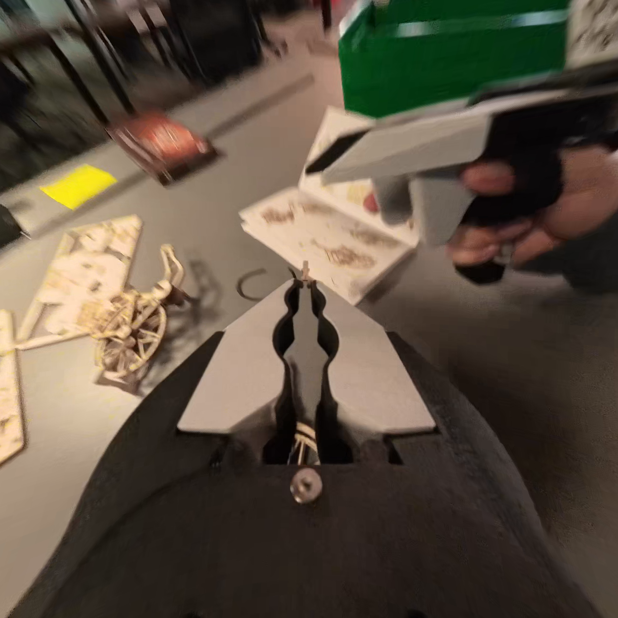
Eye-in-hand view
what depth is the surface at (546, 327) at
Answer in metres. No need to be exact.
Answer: 0.19 metres
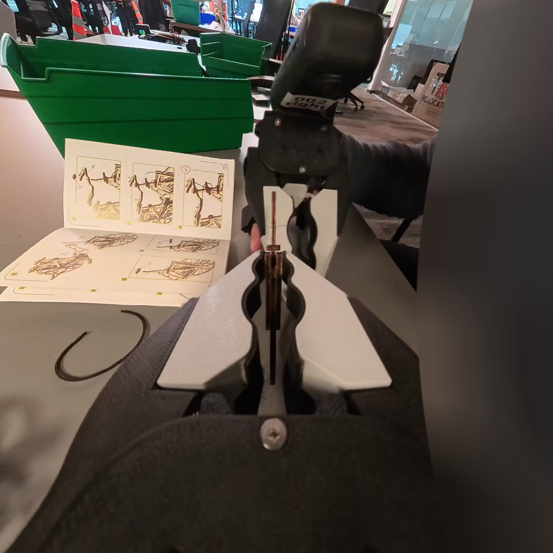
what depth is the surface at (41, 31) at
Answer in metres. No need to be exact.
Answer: 2.77 metres
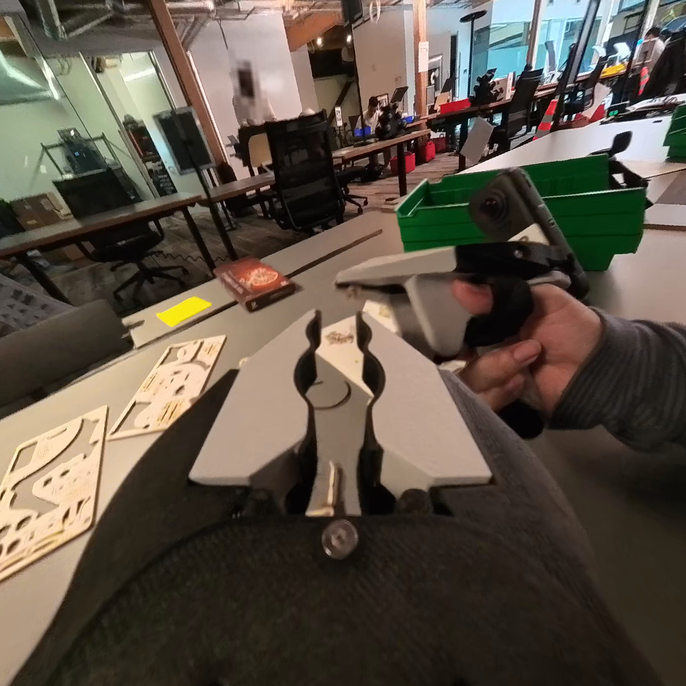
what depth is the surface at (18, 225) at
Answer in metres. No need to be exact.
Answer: 4.19 metres
